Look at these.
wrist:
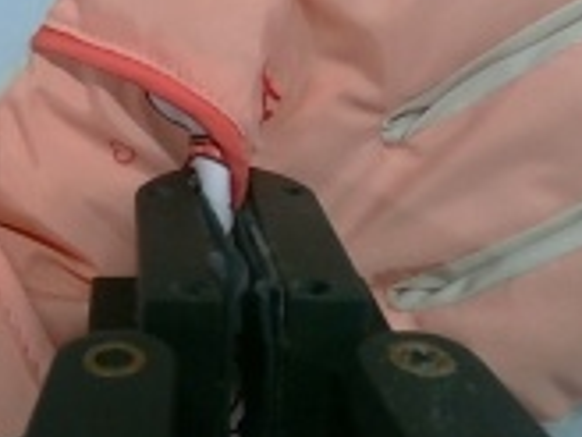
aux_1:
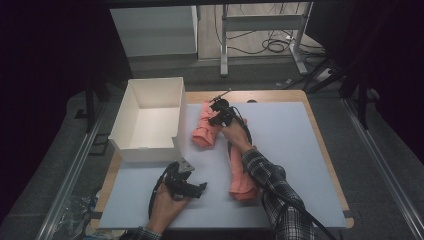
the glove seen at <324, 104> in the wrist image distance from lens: 12.4 centimetres
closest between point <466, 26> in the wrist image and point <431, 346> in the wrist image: point <431, 346> in the wrist image
